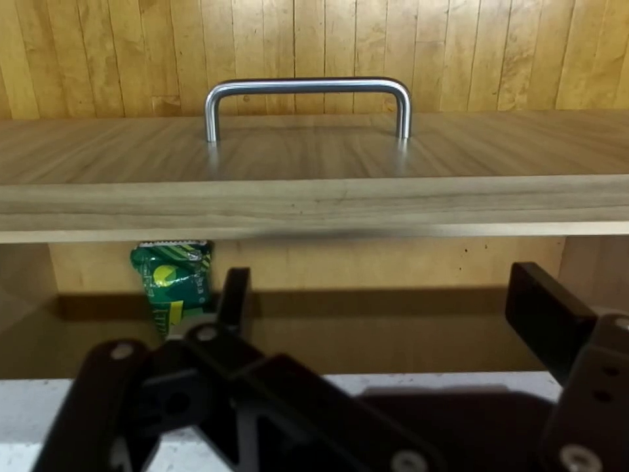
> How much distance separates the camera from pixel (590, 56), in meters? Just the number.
0.949
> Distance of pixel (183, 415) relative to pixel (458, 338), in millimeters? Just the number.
253
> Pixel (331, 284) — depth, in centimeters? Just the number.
31.6
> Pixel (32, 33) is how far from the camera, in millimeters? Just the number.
892
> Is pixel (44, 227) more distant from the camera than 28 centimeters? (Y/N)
N
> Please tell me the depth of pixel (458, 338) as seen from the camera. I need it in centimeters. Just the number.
33.2
